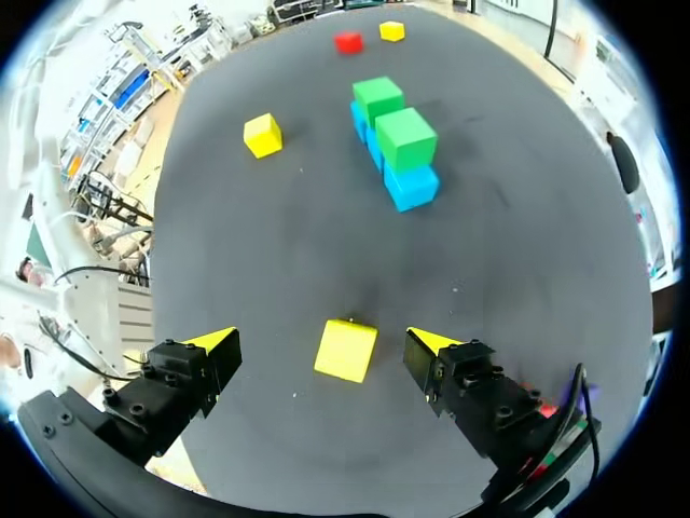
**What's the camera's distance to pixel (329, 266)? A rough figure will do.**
7 in

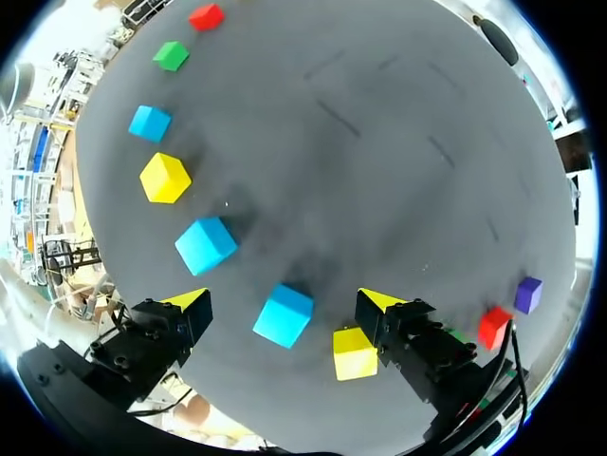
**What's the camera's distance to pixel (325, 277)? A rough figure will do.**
6 in

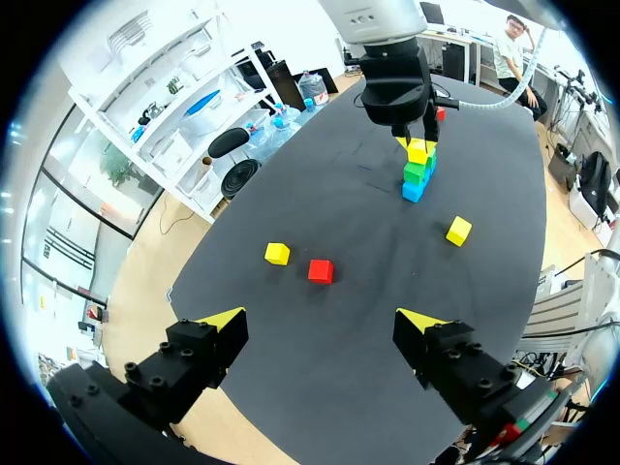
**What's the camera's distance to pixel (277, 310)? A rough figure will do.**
13 in

